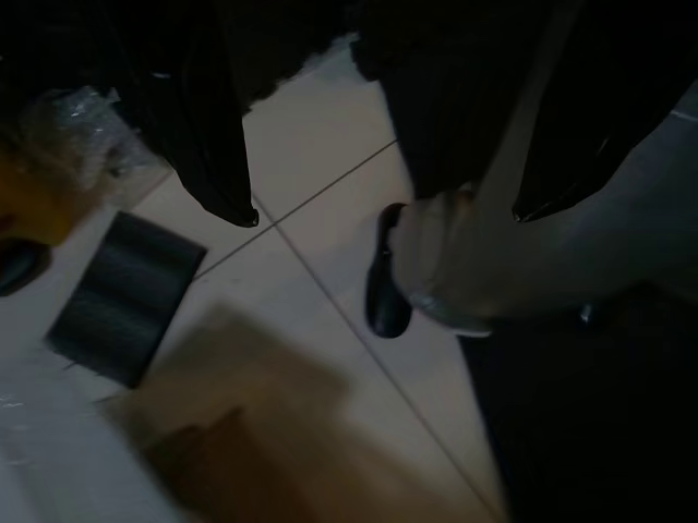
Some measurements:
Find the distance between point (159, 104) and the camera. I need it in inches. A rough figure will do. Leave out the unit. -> 3
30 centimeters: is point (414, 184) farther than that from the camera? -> Yes
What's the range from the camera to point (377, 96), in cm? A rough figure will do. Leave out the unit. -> 63
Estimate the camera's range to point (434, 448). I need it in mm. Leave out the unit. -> 571
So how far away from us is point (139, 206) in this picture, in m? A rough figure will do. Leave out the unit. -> 0.59
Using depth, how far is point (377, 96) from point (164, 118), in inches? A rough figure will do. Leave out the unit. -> 24
